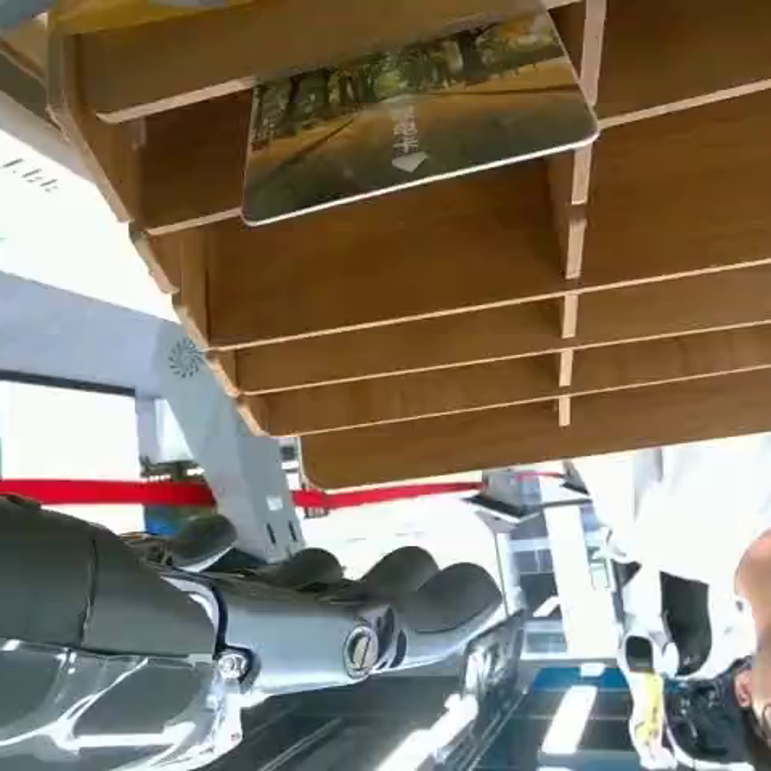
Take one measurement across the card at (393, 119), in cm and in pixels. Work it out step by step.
Actual size ≈ 5.3 cm
Opposite edges: (249, 155), (576, 75)
Apparent size = √((576 − 249)² + (155 − 75)²) = 337 px
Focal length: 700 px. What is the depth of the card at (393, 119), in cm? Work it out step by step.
Depth = focal length × actual size ÷ apparent size = 700 × 5.3 ÷ 337 = 11.0 cm
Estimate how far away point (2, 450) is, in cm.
318.1
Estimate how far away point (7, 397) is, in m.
3.262
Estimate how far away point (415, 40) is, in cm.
12.3
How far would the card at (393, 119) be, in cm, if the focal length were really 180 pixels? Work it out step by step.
Depth = focal length × actual size ÷ apparent size = 180 × 5.3 ÷ 337 = 2.8 cm
